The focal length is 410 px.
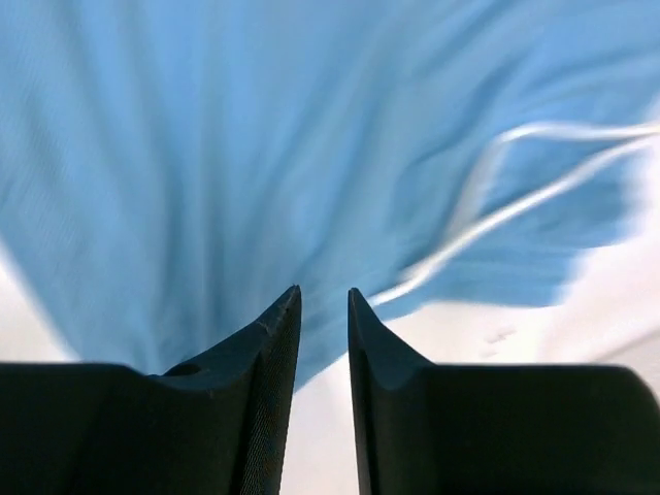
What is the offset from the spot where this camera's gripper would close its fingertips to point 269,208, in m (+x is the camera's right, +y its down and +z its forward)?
(-0.033, -0.039, 0.075)

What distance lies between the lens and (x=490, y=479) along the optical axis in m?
0.029

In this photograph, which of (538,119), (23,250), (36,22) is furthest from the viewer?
(538,119)

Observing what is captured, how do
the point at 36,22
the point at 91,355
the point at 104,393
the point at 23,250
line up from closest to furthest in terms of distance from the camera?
the point at 104,393 → the point at 36,22 → the point at 23,250 → the point at 91,355

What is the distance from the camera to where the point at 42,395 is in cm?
3.3

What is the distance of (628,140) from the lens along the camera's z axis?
28.8 cm

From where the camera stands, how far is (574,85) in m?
0.257

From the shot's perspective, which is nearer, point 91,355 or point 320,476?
point 91,355

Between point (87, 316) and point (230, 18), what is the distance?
0.168 metres

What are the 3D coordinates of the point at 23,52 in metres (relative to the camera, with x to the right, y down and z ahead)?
(-0.131, -0.080, 0.167)

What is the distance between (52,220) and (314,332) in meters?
0.157

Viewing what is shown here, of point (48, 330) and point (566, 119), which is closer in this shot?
point (48, 330)

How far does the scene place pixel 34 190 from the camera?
7.30 inches

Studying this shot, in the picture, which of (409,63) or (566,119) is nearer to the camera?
(409,63)

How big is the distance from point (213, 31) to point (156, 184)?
0.255 feet

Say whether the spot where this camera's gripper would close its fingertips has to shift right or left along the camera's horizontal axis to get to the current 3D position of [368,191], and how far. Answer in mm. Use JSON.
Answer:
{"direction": "right", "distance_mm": 23}

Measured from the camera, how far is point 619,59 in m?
0.261

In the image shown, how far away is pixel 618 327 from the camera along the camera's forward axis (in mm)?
363

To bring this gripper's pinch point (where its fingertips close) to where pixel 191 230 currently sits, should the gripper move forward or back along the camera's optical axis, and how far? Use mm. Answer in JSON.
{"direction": "forward", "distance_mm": 65}

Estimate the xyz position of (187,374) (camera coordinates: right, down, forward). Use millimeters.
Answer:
(-27, 23, 71)

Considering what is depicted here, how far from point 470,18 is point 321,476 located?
13.15 inches

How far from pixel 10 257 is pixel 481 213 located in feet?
0.874

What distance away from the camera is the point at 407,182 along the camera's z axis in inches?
9.64

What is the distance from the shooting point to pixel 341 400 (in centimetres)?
29.3

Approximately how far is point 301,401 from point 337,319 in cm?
6.8

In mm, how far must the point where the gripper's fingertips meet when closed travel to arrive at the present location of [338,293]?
110

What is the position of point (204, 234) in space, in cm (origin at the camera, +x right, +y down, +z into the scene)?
(-7.2, -0.5, 21.8)
